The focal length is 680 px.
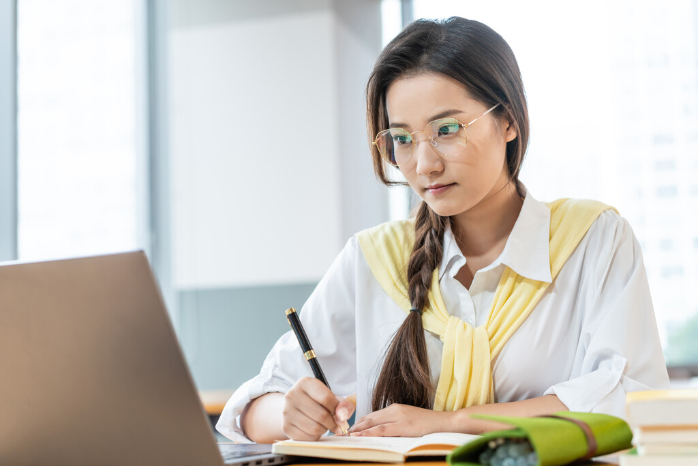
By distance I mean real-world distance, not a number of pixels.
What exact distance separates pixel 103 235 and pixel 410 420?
2515mm

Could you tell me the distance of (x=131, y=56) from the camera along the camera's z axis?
3410mm

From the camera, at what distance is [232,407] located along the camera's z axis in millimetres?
1252

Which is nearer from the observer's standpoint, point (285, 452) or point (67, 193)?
point (285, 452)

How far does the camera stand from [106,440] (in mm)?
747

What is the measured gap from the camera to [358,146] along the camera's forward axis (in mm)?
3344

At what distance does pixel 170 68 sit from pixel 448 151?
256 cm

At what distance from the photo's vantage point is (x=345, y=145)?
10.6ft

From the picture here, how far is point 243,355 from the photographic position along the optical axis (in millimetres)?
3289

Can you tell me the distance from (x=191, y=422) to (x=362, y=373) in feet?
2.37

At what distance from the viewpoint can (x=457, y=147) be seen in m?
1.23

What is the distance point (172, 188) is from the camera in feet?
11.2

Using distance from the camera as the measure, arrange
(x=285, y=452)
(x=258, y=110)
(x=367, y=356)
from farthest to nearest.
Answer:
(x=258, y=110), (x=367, y=356), (x=285, y=452)

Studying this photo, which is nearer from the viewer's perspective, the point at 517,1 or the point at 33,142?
the point at 33,142

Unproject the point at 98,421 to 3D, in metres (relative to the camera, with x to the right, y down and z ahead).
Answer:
(-0.27, 0.20, 0.74)

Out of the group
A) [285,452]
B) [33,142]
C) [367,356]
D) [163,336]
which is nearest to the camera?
[163,336]

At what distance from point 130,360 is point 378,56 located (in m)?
0.89

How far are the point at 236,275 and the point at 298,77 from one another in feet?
3.29

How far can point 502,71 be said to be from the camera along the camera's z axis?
1.28 metres

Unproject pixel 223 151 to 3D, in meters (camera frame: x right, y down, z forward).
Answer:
(-0.62, -0.40, 3.34)

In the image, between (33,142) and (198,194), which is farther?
(198,194)

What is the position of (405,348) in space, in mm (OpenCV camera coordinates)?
(106, 216, 1267)

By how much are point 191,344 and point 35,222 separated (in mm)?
959
